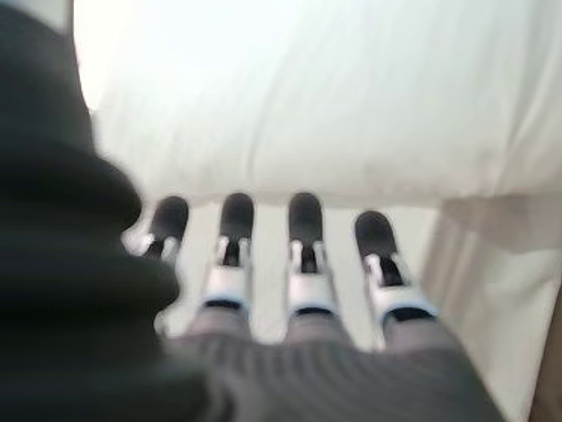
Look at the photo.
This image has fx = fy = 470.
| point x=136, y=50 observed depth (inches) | 38.3 |
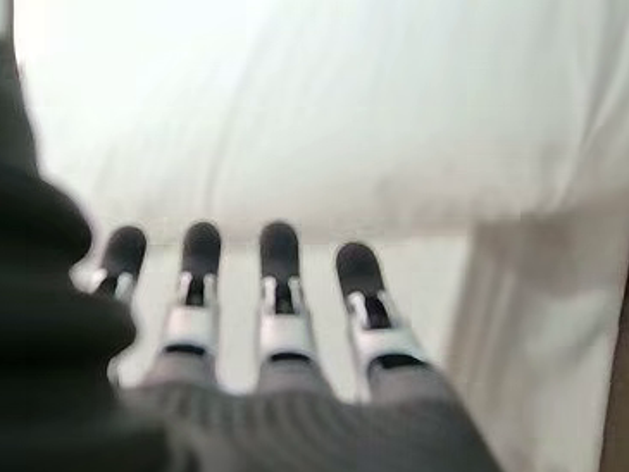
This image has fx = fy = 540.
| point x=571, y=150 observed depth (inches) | 14.1 |
